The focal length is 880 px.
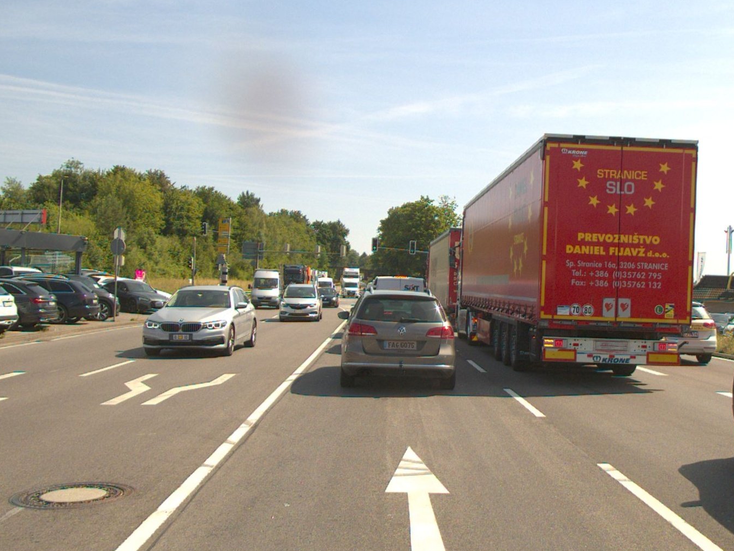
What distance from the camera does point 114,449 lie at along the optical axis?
8.25 meters

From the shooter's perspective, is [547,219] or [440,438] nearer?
[440,438]

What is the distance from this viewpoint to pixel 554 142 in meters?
14.4

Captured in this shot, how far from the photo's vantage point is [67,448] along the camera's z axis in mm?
8415

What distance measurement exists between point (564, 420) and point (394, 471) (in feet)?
12.1

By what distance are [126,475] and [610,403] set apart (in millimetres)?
7130

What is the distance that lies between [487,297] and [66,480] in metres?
15.6

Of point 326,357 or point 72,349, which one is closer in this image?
point 326,357

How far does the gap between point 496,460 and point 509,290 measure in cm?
1041

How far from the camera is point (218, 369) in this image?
16.2 meters

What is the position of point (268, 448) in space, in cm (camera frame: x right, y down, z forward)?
(-92, 153, 826)

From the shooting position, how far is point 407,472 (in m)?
7.33

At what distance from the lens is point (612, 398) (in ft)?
41.6

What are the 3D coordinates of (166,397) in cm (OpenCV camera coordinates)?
(-270, 158, 1210)

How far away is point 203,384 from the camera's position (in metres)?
13.7

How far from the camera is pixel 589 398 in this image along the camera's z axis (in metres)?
12.3

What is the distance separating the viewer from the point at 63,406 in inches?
447

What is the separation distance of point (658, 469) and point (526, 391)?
6.09 m

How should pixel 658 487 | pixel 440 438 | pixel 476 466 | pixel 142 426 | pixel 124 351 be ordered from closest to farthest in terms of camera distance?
pixel 658 487, pixel 476 466, pixel 440 438, pixel 142 426, pixel 124 351

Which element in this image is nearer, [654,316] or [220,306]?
[654,316]

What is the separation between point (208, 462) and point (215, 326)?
40.4ft

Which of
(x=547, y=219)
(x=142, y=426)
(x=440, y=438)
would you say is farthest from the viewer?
(x=547, y=219)

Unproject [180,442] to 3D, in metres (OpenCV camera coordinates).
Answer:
(-1.78, 1.53, 8.60)
